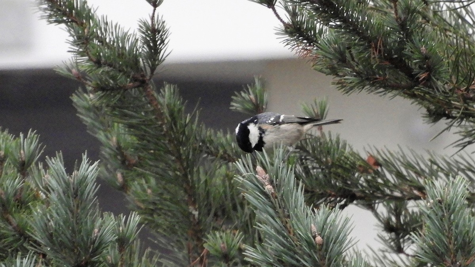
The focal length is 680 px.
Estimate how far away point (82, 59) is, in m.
0.48
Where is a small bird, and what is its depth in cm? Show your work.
Pixel: (274, 130)
Endpoints: (236, 137), (341, 120)
Span in pixels = √((341 − 236)² + (137 − 120)²) = 106 px
True span ≈ 10.2 cm
Depth = focal length × true span / span in pixels = 680 × 10.2 / 106 = 65.4 cm
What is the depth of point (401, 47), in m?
0.44
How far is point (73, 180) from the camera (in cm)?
38.1
